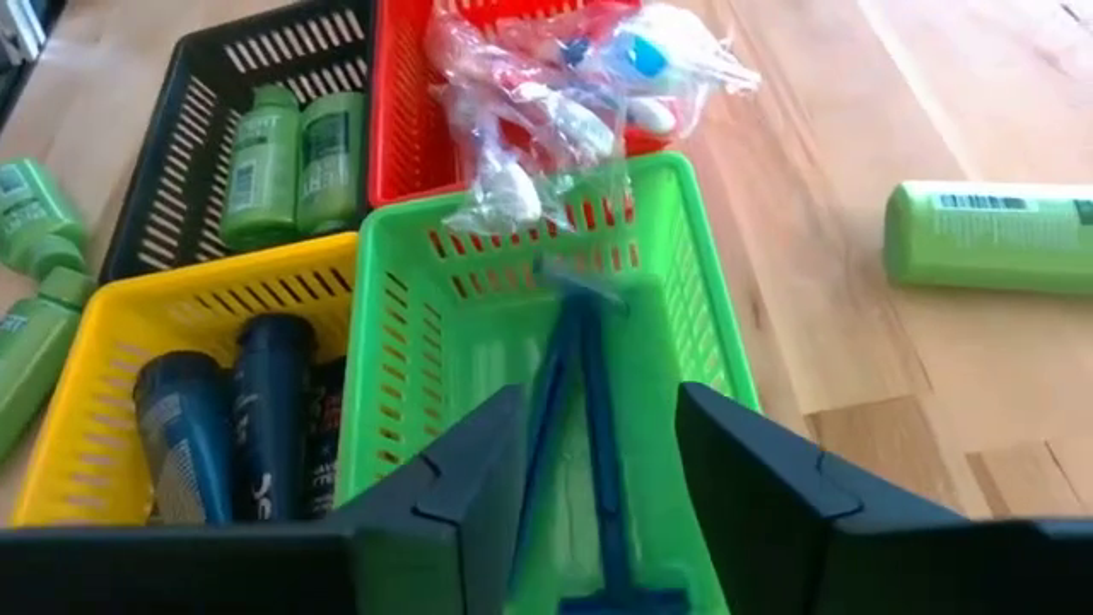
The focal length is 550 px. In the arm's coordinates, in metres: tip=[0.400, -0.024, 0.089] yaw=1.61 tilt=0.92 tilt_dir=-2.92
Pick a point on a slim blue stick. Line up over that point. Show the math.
Slim blue stick: at (605, 448)
Where the gripper would land: (650, 495)
Gap right in the image ~ -0.013 m
Gap up in the image ~ 0.015 m
Image right, in the arm's axes = (cos(yaw), sin(yaw)) = (cos(1.61), sin(1.61)) = (-0.039, 0.999)
Image up, in the arm's axes = (-sin(yaw), cos(yaw)) = (-0.999, -0.039)
Move = gap right * image right + gap up * image up = -0.013 * (-0.039, 0.999) + 0.015 * (-0.999, -0.039) = (-0.014, -0.014) m
New position = tip + move = (0.400, -0.024) + (-0.014, -0.014) = (0.386, -0.038) m
Length of the move = sqrt((-0.014)**2 + (-0.014)**2) = 0.01980 m
Lined up already (within 0.02 m)? 0.01980 < 0.02, so yes
